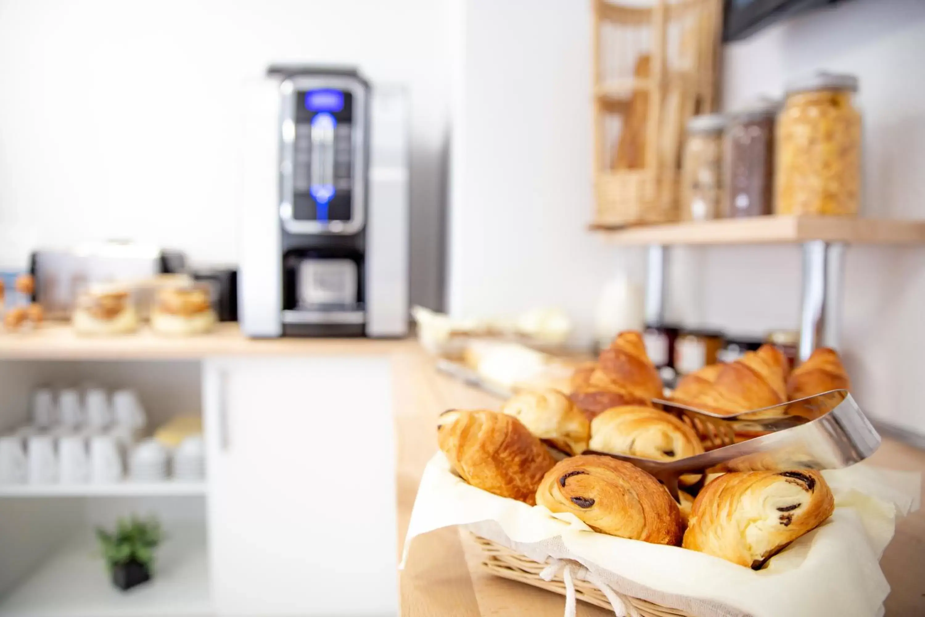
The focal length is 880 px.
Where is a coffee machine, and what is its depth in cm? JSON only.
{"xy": [325, 205], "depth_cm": 179.7}
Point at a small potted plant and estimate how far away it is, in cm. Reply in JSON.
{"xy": [130, 550], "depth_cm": 181.4}
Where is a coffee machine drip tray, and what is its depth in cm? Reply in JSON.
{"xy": [326, 315], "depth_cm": 181.6}
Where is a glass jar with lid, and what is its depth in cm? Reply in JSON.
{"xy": [819, 147], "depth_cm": 117.5}
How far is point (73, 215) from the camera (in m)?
2.169
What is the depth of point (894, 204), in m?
1.211
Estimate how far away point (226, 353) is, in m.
1.680
